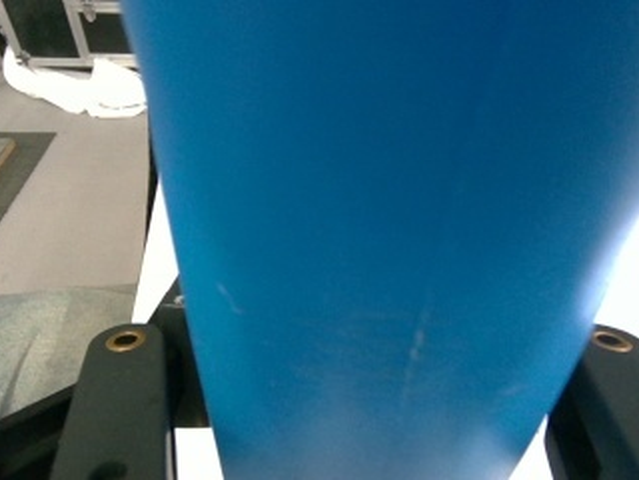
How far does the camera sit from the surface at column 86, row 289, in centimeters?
I'd say 40.3 centimeters.
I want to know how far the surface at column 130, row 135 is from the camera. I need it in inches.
About 60.1 inches from the camera.
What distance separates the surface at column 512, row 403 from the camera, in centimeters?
The camera is 6.4 centimeters from the surface at column 512, row 403.
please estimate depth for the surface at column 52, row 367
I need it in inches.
Somewhere near 13.5 inches.
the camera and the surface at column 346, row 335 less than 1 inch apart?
No.
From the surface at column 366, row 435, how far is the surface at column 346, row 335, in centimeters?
2.1 centimeters
